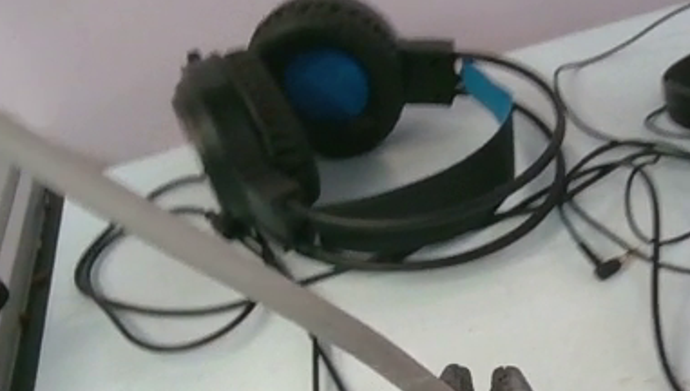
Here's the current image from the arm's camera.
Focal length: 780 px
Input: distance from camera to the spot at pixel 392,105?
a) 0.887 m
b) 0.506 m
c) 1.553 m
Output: b) 0.506 m
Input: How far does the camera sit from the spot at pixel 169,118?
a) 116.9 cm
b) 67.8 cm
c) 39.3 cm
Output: b) 67.8 cm
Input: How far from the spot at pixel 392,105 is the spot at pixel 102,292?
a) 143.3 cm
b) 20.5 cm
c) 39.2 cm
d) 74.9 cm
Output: b) 20.5 cm
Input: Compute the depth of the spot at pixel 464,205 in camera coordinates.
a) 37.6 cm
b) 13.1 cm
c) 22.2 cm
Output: a) 37.6 cm
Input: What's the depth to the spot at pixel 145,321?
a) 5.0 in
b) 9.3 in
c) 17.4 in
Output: c) 17.4 in
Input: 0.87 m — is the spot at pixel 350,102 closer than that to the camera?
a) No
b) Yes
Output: b) Yes
